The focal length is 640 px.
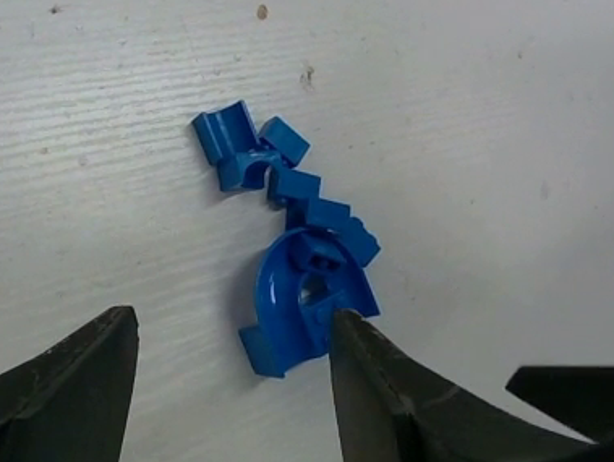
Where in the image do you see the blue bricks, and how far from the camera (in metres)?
(302, 281), 0.198 metres

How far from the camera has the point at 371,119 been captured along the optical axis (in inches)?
9.41

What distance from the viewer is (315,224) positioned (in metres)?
0.203

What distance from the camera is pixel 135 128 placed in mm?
194

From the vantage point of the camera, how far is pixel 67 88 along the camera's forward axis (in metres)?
0.185

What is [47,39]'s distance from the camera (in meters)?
0.184

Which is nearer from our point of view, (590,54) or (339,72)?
(339,72)

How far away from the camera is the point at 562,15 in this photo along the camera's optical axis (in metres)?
0.301

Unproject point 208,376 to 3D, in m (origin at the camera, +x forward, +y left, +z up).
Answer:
(0.195, 0.031, -0.046)

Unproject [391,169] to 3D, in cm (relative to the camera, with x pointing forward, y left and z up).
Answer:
(24.1, -3.1, 2.3)

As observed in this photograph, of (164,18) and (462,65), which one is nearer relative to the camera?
(164,18)

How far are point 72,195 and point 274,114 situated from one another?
0.245 feet

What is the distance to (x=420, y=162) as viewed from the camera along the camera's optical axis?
0.813 feet

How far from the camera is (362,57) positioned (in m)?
0.240

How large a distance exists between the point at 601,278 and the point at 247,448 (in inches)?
7.24

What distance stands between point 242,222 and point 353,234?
0.039 m

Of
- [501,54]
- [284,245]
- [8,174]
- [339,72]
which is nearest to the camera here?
[8,174]

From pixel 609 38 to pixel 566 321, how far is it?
0.142 meters
